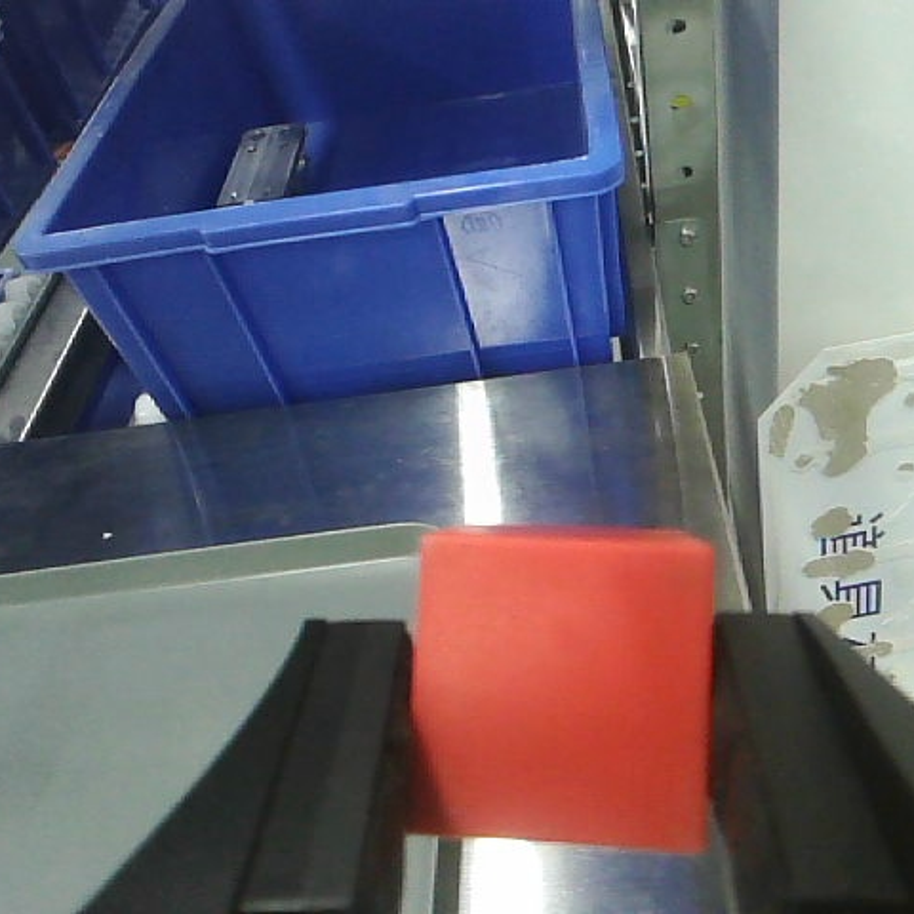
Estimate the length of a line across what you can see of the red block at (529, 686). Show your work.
Physical size ~ 3.4 cm
Opposite edges: (414, 684), (709, 691)
Size in pixels = sqrt((709 - 414)**2 + (691 - 684)**2) = 295 px
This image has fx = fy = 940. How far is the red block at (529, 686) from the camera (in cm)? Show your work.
Depth = focal length * physical size / size in pixels = 940 * 3.4 / 295 = 10.8 cm
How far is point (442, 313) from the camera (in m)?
0.57
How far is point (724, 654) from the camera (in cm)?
10.9
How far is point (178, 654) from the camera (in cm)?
44.4
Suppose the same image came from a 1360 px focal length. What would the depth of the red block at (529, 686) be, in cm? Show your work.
Depth = focal length * physical size / size in pixels = 1360 * 3.4 / 295 = 15.7 cm
